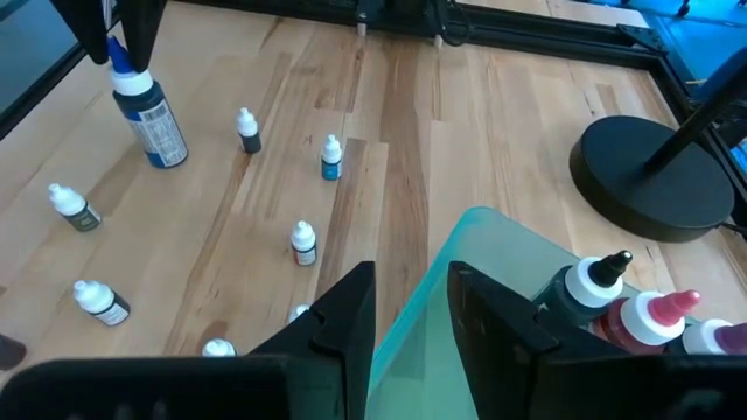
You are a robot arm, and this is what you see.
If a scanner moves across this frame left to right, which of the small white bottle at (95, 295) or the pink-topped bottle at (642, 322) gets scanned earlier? the small white bottle
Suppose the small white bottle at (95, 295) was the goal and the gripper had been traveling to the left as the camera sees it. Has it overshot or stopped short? stopped short
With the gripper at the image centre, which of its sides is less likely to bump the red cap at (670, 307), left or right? left
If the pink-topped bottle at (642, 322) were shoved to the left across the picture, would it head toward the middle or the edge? the middle
